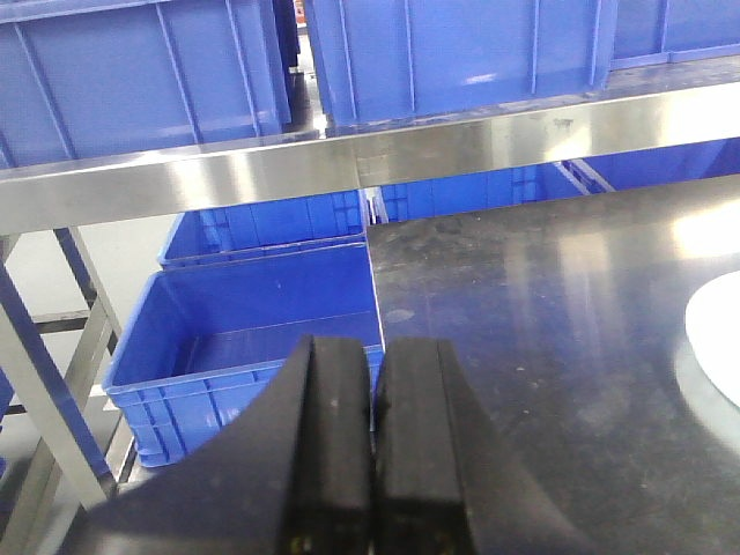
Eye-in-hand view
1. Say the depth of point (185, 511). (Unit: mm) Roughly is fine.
About 62 mm from the camera.
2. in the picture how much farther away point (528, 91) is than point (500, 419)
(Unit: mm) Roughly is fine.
It's 257 mm deeper.
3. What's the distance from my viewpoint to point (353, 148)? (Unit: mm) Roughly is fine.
About 573 mm from the camera.
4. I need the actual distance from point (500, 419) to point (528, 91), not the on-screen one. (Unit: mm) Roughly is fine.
393 mm
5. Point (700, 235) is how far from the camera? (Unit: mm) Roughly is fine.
Point (700, 235) sits about 520 mm away.
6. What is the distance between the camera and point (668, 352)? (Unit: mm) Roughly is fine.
400 mm or so.
